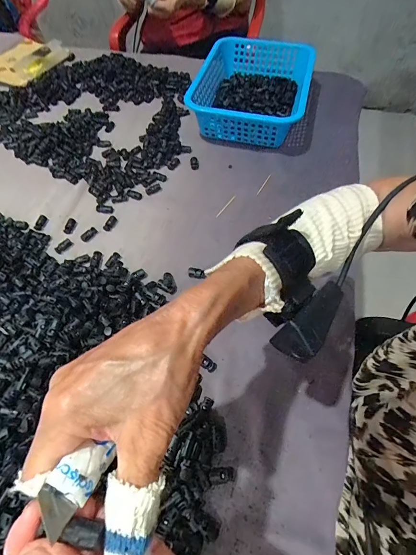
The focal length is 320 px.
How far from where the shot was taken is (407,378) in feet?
1.04

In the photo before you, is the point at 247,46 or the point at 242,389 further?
the point at 247,46

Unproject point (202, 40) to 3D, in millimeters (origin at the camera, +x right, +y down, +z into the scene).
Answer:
(-15, -665, 893)

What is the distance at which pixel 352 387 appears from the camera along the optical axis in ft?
1.28

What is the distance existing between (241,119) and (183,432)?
52.7 centimetres

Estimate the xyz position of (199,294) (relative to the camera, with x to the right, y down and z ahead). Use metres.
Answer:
(-0.005, 0.010, 0.187)

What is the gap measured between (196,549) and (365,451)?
0.18m

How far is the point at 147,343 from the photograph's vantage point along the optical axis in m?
0.16

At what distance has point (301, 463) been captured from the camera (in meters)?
0.35

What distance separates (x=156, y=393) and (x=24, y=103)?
2.662 feet

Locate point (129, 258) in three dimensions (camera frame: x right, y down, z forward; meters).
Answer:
(-0.123, -0.030, 0.496)

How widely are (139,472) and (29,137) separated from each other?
0.70 m

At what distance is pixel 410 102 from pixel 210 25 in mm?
1658

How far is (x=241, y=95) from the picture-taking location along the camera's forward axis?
675mm

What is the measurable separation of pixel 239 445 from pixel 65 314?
0.26 m

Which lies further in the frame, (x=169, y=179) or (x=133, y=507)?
(x=169, y=179)

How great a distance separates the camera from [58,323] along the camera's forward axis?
15.25 inches

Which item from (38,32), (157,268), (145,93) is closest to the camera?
(157,268)

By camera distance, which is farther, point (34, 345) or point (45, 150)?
point (45, 150)

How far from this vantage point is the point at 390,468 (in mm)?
283

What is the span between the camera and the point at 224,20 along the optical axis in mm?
807

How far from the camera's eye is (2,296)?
1.460ft

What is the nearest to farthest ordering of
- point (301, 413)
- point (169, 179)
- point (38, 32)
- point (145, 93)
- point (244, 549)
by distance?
point (244, 549) → point (301, 413) → point (169, 179) → point (145, 93) → point (38, 32)
